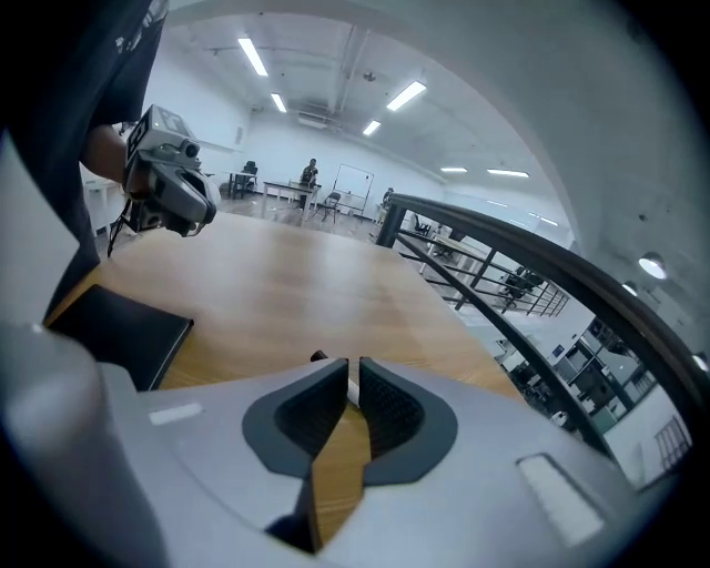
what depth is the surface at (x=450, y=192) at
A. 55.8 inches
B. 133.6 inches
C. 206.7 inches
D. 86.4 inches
C.

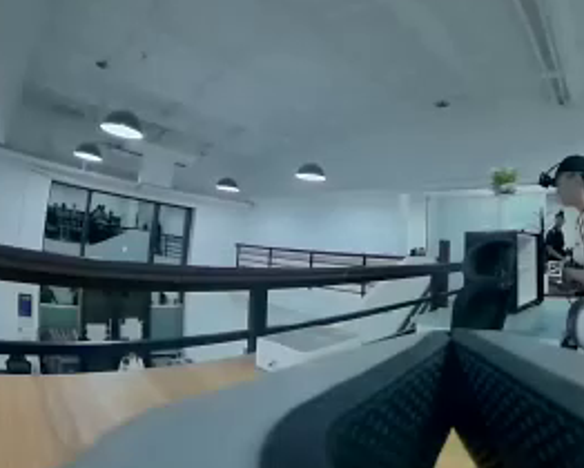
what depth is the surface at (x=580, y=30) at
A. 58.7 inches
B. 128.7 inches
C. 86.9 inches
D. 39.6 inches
C.

